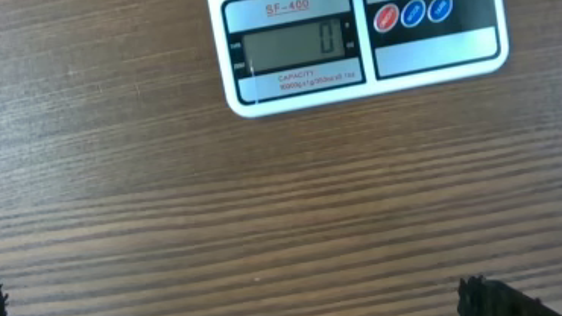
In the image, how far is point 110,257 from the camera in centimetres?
27.0

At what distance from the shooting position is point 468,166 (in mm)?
282

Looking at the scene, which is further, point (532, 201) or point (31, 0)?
point (532, 201)

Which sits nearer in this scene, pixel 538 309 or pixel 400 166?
pixel 538 309

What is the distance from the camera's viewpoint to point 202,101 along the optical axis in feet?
0.891

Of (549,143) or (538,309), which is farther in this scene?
(549,143)

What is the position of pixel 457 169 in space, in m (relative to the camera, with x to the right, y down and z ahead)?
(0.097, 0.006, 0.282)

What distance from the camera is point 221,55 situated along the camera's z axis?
25.4 cm

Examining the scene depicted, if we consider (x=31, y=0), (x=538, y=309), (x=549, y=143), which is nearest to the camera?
(x=538, y=309)

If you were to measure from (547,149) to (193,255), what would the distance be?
0.674 feet

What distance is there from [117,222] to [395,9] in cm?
18.8

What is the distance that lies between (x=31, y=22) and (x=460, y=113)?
0.247m

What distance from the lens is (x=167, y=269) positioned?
273 millimetres

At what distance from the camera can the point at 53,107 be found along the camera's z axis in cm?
26.6

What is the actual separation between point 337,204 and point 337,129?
0.041 meters

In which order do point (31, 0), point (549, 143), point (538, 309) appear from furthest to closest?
point (549, 143)
point (31, 0)
point (538, 309)

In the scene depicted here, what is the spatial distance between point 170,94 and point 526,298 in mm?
218

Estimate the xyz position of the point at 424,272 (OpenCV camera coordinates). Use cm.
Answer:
(7.8, 6.3, 28.2)

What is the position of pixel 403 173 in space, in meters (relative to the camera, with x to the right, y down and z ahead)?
(0.067, 0.008, 0.280)

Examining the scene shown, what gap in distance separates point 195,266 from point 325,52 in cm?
13.6

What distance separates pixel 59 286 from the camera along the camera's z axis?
269mm

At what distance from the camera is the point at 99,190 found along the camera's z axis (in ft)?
0.883

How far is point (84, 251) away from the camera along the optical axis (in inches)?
10.61
